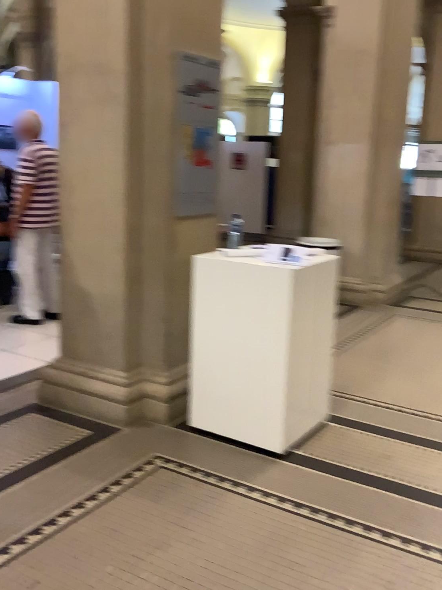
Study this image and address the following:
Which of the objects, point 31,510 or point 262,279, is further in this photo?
point 262,279

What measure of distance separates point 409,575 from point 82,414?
81.8 inches

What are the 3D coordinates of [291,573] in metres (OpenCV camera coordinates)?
(0.26, 1.03, 2.39)

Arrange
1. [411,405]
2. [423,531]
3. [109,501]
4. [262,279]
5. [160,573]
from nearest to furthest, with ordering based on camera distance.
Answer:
[160,573], [423,531], [109,501], [262,279], [411,405]

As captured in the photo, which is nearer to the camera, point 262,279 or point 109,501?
point 109,501

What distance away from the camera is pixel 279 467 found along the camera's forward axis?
3.22 meters

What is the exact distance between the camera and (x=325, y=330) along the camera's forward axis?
3.48 meters

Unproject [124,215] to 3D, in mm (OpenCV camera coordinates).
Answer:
(-537, -439, 3550)

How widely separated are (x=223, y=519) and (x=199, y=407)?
2.94 ft

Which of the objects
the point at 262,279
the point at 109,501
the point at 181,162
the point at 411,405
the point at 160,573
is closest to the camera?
the point at 160,573

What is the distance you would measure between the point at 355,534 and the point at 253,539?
431 mm

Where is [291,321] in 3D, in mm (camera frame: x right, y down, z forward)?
(355, 129, 3183)

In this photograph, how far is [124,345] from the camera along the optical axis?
12.1 feet

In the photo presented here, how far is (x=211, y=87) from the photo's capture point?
12.1ft

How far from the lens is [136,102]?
347cm

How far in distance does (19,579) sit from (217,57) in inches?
113

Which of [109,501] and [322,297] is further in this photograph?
[322,297]

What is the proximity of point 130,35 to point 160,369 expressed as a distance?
1.85 metres

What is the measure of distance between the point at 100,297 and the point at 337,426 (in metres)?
1.57

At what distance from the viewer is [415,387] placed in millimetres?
4403

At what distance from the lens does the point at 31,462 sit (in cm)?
322

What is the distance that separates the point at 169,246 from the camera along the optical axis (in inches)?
144

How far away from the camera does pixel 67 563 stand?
2419 mm
